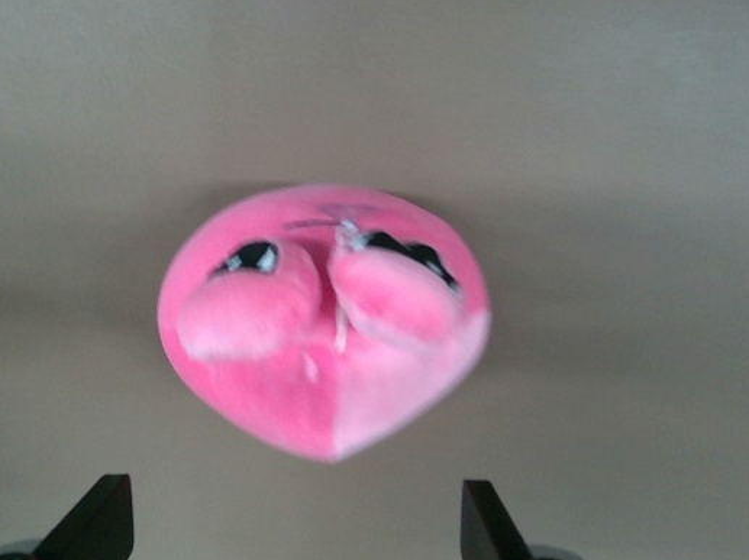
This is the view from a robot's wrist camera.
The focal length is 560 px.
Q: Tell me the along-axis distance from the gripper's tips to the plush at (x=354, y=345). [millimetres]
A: approximately 84mm
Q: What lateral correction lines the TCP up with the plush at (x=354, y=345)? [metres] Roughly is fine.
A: 0.02m to the right
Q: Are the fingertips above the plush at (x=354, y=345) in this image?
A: no
